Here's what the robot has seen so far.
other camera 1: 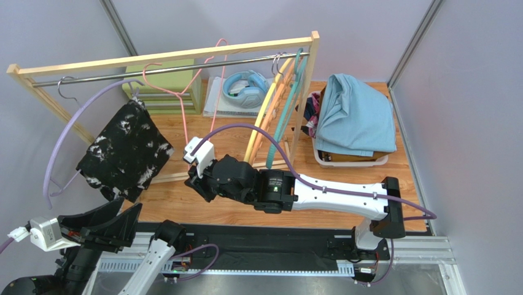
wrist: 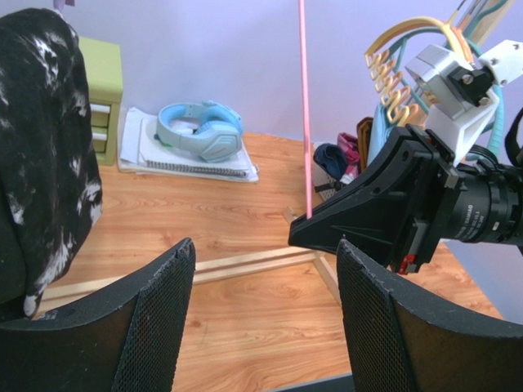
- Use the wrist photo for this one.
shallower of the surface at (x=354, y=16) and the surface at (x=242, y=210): The surface at (x=242, y=210)
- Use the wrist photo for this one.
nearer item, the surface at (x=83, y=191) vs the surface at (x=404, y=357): The surface at (x=404, y=357)
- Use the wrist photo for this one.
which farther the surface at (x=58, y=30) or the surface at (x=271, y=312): The surface at (x=271, y=312)
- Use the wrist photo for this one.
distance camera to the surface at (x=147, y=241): 630 mm
